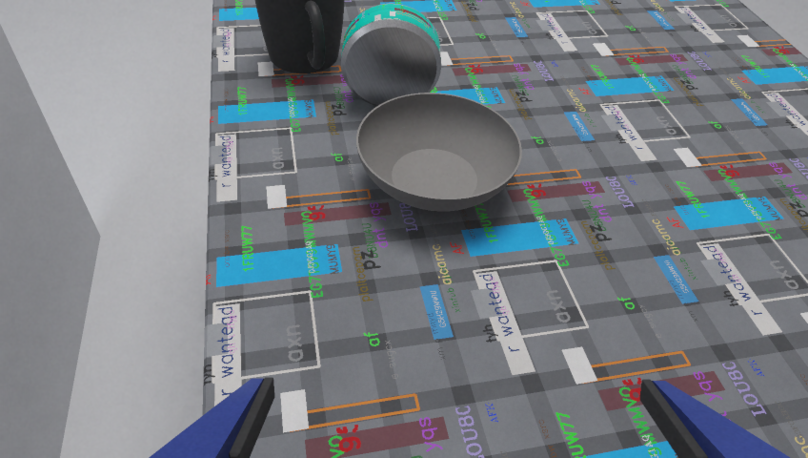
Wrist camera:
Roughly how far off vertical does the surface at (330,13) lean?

4 degrees

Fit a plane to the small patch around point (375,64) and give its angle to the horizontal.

90 degrees

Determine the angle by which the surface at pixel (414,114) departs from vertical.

32 degrees

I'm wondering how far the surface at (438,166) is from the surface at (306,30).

17.5 centimeters

